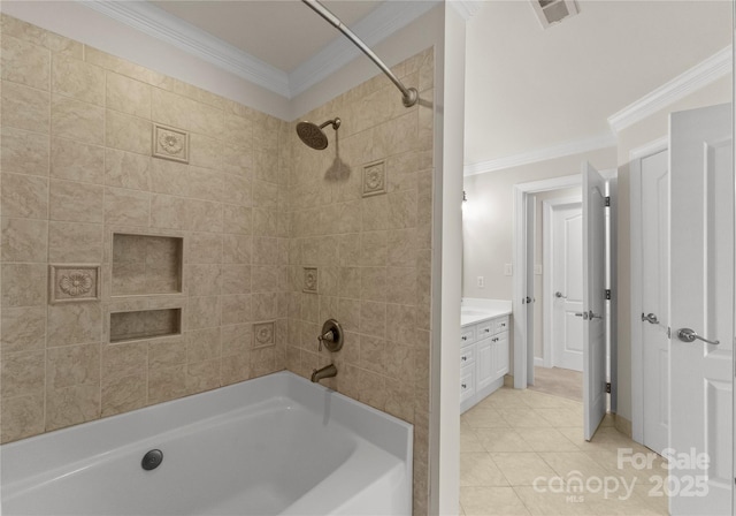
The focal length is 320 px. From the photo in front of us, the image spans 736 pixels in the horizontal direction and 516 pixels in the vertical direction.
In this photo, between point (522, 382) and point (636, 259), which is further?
point (522, 382)

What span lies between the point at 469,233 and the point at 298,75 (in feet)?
8.65

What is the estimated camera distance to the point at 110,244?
134cm

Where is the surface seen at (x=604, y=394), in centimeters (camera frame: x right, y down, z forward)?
(202, 117, 271)

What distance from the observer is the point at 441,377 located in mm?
1221

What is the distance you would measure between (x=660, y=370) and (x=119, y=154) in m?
3.44

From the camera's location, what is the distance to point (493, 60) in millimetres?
1845

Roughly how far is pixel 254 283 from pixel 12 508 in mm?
1162

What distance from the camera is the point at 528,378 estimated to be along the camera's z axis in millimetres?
3508

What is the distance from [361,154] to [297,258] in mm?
737

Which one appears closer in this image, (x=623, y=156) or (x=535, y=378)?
(x=623, y=156)

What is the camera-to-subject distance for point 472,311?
342 cm

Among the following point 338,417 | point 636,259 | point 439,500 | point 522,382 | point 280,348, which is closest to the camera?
point 439,500

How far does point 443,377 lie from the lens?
1.23 m

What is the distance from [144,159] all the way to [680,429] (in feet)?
9.53

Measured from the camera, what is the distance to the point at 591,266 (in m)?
2.42

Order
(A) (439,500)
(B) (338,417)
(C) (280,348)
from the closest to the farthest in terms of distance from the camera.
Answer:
1. (A) (439,500)
2. (B) (338,417)
3. (C) (280,348)

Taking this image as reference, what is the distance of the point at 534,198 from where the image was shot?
351 centimetres

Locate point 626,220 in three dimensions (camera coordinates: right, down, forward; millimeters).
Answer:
(2029, -294, 2482)

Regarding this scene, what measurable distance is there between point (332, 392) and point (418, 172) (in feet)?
3.78

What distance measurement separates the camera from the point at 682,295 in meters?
1.59

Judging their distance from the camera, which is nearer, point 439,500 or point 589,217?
point 439,500

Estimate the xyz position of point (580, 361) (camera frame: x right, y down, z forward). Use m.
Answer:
(2.70, 1.31, 4.03)
